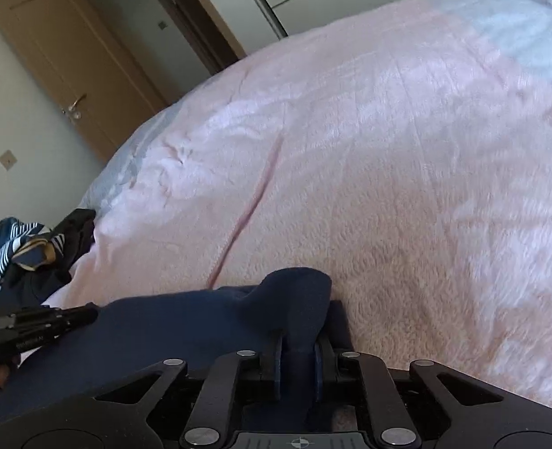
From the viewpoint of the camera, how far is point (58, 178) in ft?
5.791

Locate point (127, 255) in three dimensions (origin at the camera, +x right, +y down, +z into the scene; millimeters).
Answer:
(-229, 43, 476)

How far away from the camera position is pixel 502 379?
10.8 centimetres

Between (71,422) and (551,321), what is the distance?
0.598 feet

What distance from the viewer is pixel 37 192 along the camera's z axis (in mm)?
1618

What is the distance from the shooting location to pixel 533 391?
0.096 metres

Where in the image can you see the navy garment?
[165, 334]

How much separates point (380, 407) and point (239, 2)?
2.512 m

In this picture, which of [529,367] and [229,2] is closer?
[529,367]

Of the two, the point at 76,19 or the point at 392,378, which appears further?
the point at 76,19

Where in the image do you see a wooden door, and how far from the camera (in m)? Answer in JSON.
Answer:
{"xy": [62, 65], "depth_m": 1.781}

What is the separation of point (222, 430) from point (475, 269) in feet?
0.514

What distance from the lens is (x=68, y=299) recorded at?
1.524ft

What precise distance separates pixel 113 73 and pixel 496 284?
2757mm

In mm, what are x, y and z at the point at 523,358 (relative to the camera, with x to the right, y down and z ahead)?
(109, 57, 109)

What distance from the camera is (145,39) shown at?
10.285 ft

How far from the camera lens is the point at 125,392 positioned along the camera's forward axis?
71mm

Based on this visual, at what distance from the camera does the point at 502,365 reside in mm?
113

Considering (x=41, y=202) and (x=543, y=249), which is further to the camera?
(x=41, y=202)
